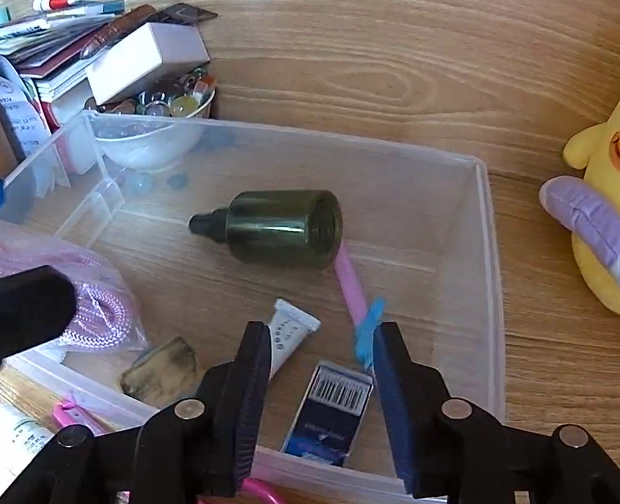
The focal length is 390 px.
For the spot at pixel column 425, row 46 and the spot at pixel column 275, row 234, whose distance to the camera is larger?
the spot at pixel column 425, row 46
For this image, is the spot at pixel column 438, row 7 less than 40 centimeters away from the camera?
yes
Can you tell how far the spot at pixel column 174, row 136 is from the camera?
22.4 centimeters
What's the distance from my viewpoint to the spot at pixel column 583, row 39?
20.0 centimeters
